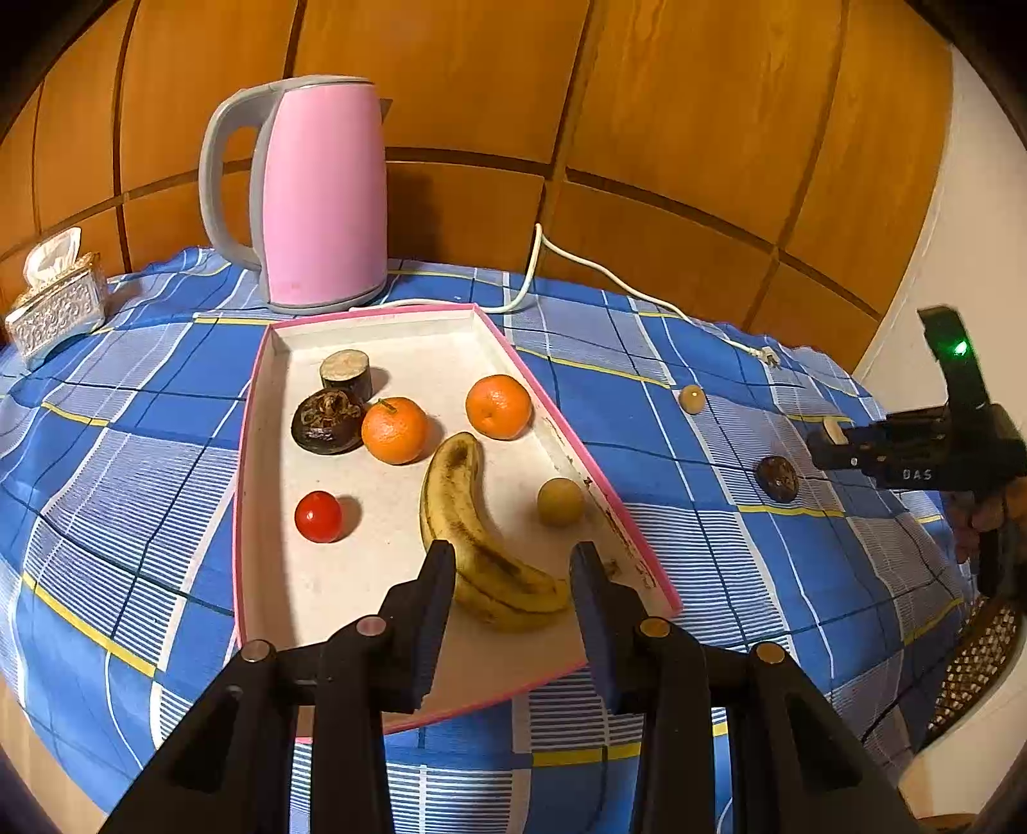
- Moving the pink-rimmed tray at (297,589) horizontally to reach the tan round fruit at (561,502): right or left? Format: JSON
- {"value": "right"}
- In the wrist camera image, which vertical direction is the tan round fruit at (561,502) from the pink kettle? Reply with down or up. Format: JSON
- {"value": "down"}
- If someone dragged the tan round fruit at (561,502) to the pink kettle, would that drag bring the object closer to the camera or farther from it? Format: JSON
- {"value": "farther"}
